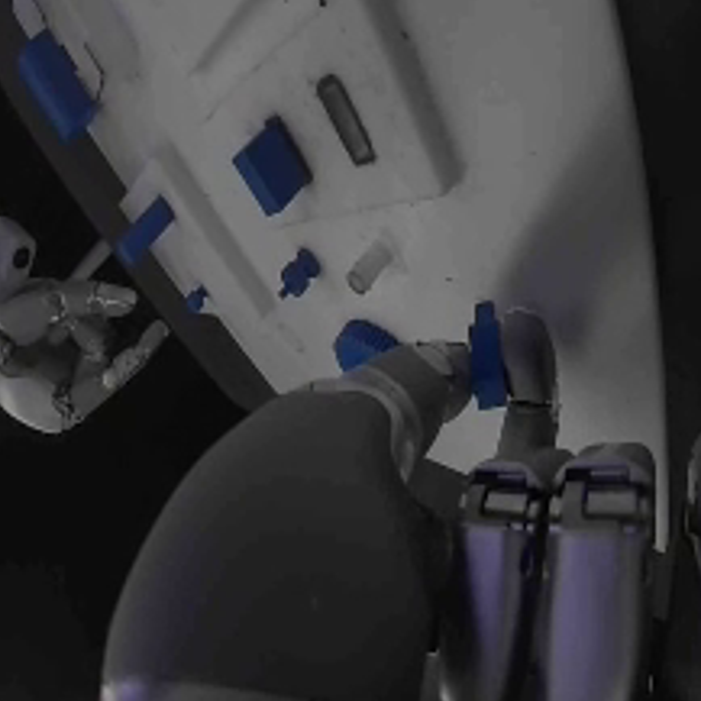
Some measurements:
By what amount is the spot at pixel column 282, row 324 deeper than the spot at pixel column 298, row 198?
~5.4 in
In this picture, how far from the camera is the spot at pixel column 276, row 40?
~5.4 in
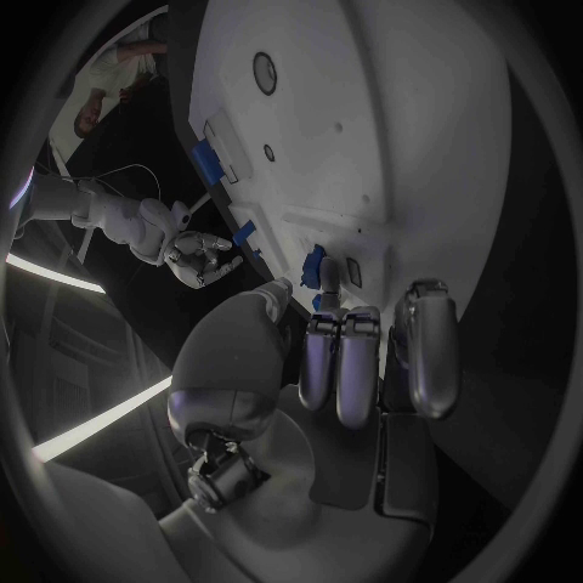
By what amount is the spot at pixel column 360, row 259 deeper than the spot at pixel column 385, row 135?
~2.2 in
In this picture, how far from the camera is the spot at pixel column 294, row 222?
~6.0 in
